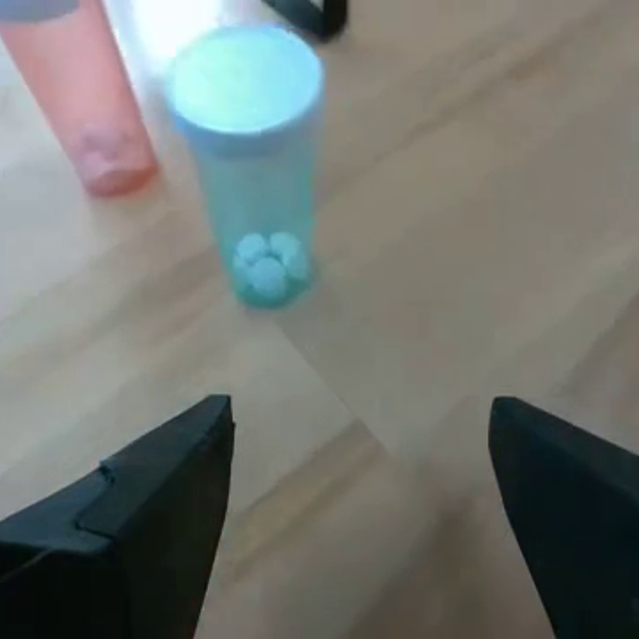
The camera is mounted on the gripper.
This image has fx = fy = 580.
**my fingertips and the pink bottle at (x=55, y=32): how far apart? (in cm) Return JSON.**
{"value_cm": 10.1}

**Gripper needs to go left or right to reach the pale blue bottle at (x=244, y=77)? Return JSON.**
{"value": "left"}

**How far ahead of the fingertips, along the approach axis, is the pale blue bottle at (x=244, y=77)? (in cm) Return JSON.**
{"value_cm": 1.1}

